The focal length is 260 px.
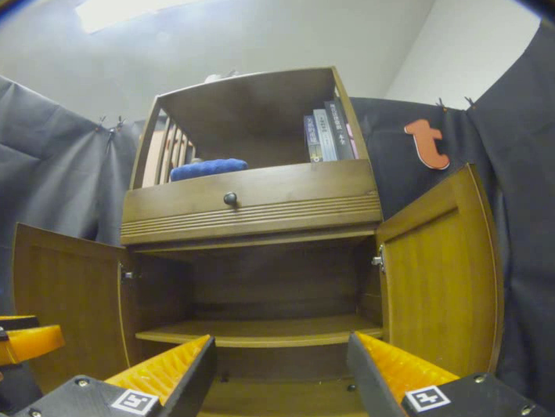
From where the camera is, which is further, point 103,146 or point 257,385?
point 103,146

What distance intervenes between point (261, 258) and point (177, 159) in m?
0.535

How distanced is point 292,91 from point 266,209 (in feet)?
1.810

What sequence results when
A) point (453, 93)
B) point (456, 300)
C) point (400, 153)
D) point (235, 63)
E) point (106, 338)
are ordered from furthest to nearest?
point (235, 63) → point (453, 93) → point (400, 153) → point (106, 338) → point (456, 300)

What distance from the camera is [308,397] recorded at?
0.594 meters

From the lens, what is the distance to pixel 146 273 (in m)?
0.554

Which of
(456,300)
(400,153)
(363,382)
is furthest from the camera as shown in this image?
(400,153)

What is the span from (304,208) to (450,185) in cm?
28.9

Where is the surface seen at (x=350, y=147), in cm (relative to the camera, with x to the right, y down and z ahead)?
(18.4, -17.9, 60.5)

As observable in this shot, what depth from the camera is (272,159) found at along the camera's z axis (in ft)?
3.211

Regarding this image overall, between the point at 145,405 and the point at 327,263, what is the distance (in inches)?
31.42

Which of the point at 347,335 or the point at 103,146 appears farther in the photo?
the point at 103,146

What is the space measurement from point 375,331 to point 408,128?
3.228 ft

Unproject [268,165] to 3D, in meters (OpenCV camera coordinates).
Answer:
(-0.037, -0.192, 0.980)

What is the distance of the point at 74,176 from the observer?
0.765 meters

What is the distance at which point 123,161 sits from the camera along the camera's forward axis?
984 mm

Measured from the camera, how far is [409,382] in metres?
0.070

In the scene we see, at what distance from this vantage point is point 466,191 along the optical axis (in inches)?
6.99

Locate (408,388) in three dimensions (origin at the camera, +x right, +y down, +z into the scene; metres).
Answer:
(0.055, 0.082, 0.067)

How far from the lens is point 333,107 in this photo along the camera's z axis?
693 millimetres

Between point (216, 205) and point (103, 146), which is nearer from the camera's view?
point (216, 205)

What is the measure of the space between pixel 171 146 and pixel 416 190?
3.089ft

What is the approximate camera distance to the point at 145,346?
0.469 metres
